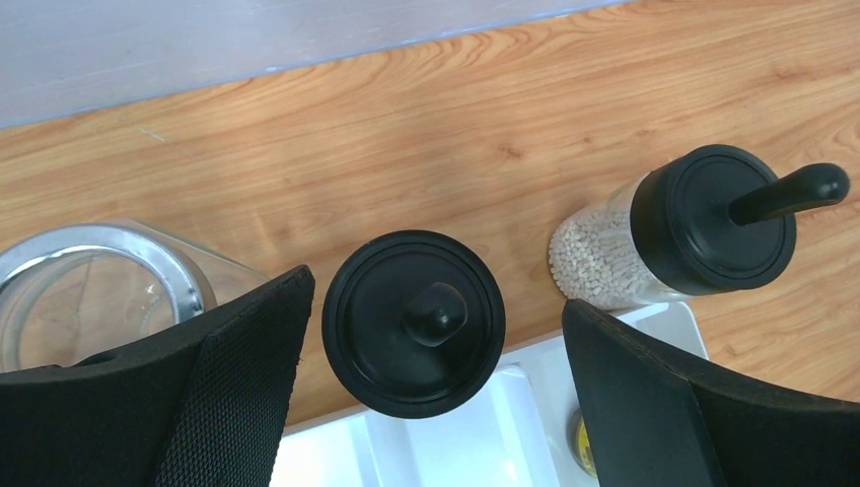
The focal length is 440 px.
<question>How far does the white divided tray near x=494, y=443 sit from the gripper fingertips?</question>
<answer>Something like 5.2 inches.</answer>
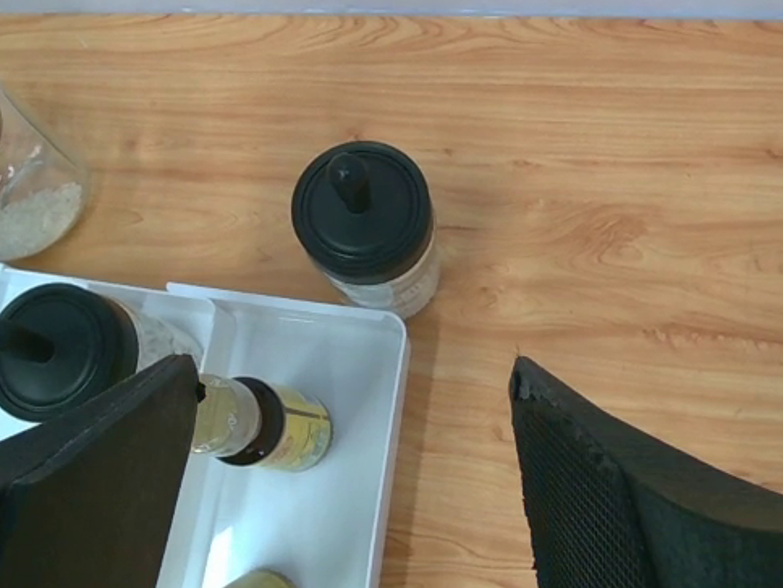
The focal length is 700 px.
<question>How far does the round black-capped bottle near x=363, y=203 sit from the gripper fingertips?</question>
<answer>Something like 6.1 inches.</answer>
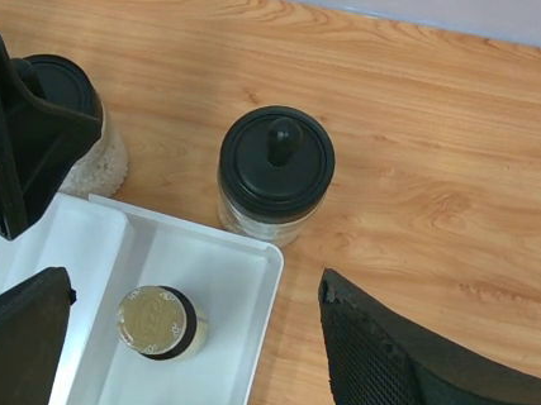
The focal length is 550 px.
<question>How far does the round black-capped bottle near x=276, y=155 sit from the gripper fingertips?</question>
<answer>Something like 5.6 inches.</answer>
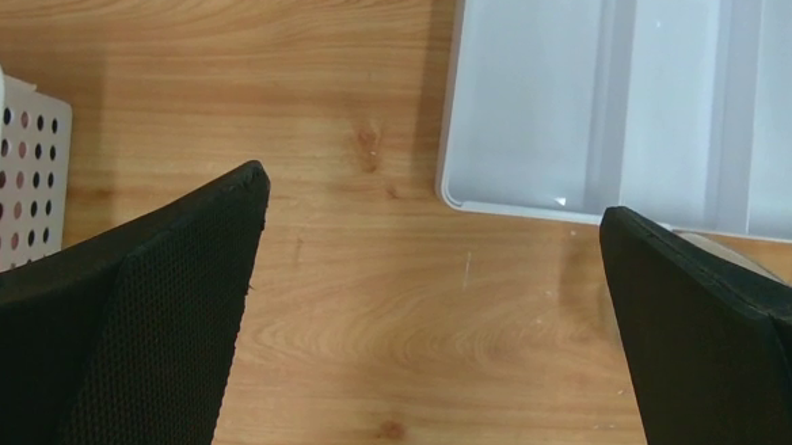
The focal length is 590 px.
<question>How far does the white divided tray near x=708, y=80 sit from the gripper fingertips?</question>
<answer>Something like 11.8 inches.</answer>
